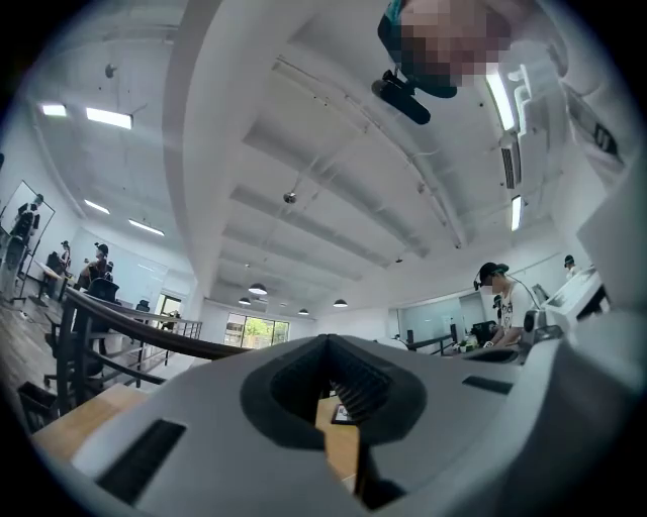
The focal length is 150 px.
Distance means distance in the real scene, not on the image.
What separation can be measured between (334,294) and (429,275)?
4.363m

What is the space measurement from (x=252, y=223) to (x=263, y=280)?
3.486 metres

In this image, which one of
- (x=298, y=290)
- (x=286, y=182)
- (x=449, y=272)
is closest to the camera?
(x=286, y=182)

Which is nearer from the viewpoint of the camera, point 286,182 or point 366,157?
point 366,157

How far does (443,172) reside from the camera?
2086 millimetres

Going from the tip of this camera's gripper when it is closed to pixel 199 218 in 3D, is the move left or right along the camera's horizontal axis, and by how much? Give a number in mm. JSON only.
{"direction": "left", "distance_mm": 1995}

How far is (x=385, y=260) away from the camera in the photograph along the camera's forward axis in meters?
5.585

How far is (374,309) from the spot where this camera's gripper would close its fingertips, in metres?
6.401

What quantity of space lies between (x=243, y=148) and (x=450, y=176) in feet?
12.376

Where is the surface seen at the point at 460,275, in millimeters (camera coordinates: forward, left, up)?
(3751, -4282, -544)

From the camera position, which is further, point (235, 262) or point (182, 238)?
point (235, 262)

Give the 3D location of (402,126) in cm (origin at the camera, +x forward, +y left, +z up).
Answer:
(161.4, -114.7, 186.6)

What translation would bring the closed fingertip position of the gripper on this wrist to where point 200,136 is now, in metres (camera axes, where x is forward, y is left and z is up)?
(0.815, 1.093, 1.138)

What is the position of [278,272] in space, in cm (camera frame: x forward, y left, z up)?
(632.0, 185.1, -61.8)

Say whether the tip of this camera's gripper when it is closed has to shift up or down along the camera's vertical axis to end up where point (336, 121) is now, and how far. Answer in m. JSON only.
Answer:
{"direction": "up", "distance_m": 2.011}

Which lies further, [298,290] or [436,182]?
[298,290]

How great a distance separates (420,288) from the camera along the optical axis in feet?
15.360

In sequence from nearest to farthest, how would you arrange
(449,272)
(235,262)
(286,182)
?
(286,182) → (449,272) → (235,262)

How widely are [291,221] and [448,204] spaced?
3720 mm

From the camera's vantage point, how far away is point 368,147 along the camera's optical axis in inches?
81.92

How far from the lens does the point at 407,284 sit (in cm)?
504.2

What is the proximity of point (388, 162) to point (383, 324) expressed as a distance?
17.648ft

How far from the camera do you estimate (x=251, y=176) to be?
273.6cm

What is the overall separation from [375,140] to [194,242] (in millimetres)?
3476

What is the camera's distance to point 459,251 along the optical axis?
12.832 ft

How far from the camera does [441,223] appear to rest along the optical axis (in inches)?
124.63

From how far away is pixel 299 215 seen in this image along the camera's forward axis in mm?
3672
